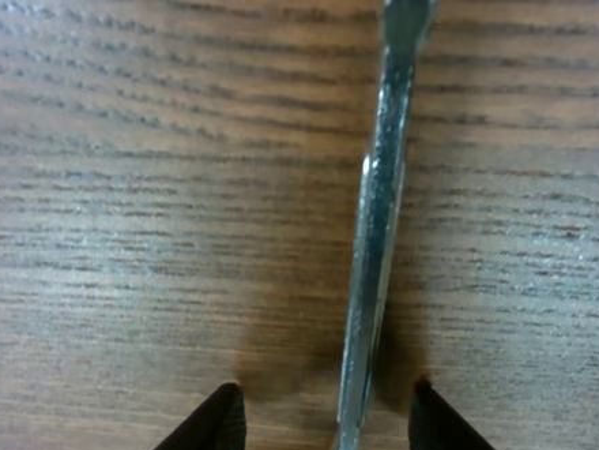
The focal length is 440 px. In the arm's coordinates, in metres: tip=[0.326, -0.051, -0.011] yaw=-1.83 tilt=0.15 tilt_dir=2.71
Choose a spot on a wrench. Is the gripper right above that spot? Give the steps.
Wrench: pixel (372, 246)
Spot straight below the gripper: (327, 396)
Offset right in the image ≈ 0.008 m
Offset up in the image ≈ 0.040 m
Image right, in the arm's axes = (cos(yaw), sin(yaw)) = (cos(-1.83), sin(-1.83)) = (-0.256, -0.967)
Image up, in the arm's axes = (-sin(yaw), cos(yaw)) = (0.967, -0.256)
Move = offset right * image right + offset up * image up = 0.008 * (-0.256, -0.967) + 0.040 * (0.967, -0.256) = (0.037, -0.018) m
New position = tip + move = (0.326, -0.051) + (0.037, -0.018) = (0.363, -0.069) m
Distance to move = sqrt(0.037^2 + (-0.018)^2) = 0.041 m
Lined up (within 0.02 m)? 0.041 >= 0.02, so no
